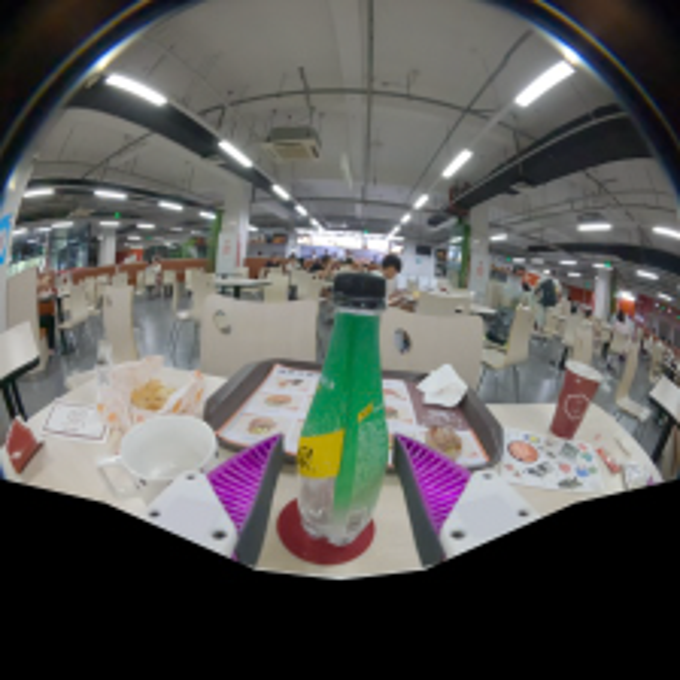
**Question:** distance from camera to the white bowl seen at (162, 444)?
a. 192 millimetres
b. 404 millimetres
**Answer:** a

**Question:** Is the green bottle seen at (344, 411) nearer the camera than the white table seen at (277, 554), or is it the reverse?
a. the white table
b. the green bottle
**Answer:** b

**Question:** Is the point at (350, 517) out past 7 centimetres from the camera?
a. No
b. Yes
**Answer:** b

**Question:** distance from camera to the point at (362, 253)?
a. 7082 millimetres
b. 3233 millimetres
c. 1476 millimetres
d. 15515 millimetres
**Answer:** a

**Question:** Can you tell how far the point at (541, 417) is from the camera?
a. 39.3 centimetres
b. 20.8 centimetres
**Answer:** a

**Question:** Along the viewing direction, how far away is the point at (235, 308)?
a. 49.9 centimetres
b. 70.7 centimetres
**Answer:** b

